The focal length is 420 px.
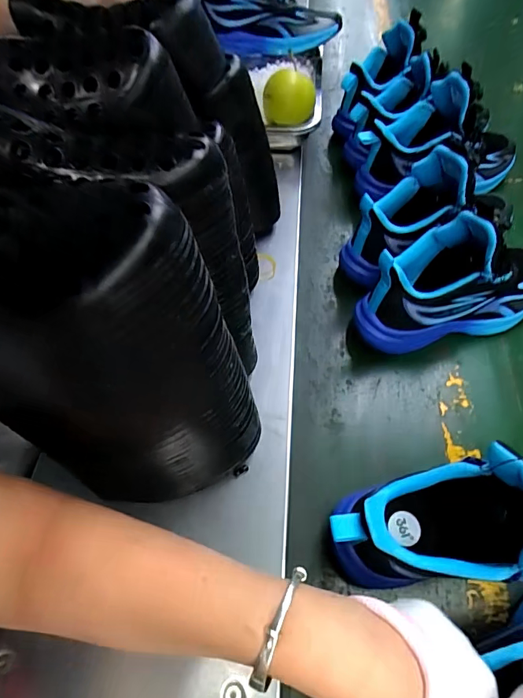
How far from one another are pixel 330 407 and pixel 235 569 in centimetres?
23.0

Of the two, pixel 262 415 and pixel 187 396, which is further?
pixel 262 415

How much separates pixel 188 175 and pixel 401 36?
1.950ft

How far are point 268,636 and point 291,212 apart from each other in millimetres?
514

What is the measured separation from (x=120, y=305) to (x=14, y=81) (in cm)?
23.2

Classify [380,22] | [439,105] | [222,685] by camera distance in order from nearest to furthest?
[222,685] < [439,105] < [380,22]

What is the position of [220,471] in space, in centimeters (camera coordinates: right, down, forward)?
(-3.5, 10.6, 36.6)

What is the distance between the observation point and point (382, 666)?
21.2 cm

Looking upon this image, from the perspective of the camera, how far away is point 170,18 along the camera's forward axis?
1.121 feet

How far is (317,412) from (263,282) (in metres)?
0.18

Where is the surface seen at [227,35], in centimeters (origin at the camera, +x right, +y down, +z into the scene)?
(-5.8, -52.8, 71.4)

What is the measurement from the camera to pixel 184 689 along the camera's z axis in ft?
1.00

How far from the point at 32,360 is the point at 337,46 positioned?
928mm

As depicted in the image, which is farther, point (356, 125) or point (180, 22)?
point (356, 125)

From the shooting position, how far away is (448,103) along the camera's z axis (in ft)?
1.85

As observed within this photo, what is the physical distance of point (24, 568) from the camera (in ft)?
0.73

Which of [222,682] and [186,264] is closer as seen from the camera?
[186,264]

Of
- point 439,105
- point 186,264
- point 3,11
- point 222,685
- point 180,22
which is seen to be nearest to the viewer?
point 186,264

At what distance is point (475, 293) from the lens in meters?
0.43

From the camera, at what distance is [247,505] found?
14.92 inches

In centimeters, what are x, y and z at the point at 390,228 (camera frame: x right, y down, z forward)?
(14.4, -13.5, 47.5)

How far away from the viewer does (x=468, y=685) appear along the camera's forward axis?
0.23 meters

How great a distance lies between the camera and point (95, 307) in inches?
7.82
